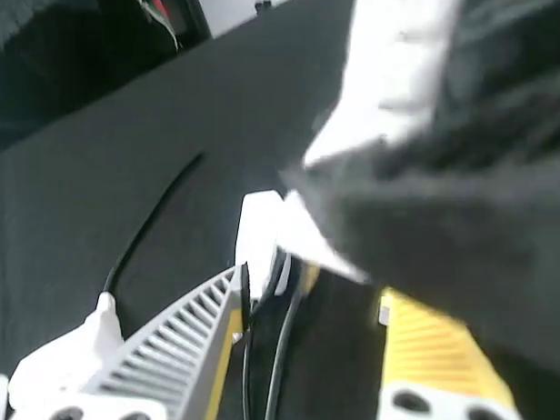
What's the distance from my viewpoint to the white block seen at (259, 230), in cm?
Close to 23.0 cm.
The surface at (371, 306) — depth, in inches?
Close to 8.4 in.
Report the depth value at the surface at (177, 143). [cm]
34.2 cm from the camera.
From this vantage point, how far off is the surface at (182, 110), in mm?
374 mm or so.
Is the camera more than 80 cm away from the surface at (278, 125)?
nope
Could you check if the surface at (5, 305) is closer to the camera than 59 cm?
yep
